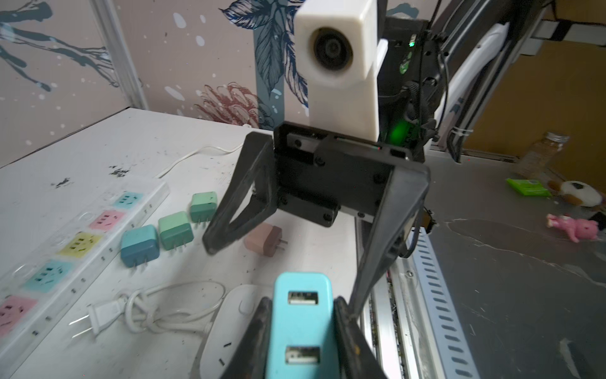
### ok so the spot at (538, 230) and the spot at (466, 282), which one is further away from the camera in this shot
the spot at (538, 230)

### So how far away from us is the spot at (288, 344) in this picture? Give it in m.
approximately 0.076 m

### Compute the depth of the spot at (461, 336) in camera coordinates. Give it in m.
approximately 0.271 m

### Which is closer: the spot at (196, 322), the spot at (438, 236)?
the spot at (196, 322)

### What's the depth to the spot at (92, 344)? Give it in m.
approximately 0.232 m

